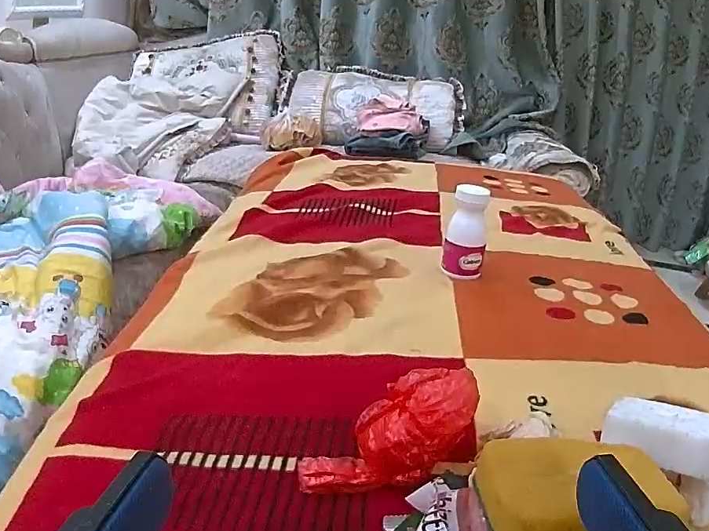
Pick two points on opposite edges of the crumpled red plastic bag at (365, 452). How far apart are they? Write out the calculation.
Actual size ≈ 12.6 cm
Opposite edges: (301, 487), (478, 393)
Apparent size = √((478 - 301)² + (487 - 393)²) = 200 px
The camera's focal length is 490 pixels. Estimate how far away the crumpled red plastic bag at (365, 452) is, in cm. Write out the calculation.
Depth = focal length × actual size / apparent size = 490 × 12.6 / 200 = 30.9 cm
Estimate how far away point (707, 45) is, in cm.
161.8
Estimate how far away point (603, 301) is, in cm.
53.7
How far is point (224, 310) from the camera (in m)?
0.47
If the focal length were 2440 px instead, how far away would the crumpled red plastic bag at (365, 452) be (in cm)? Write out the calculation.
Depth = focal length × actual size / apparent size = 2440 × 12.6 / 200 = 153.7 cm
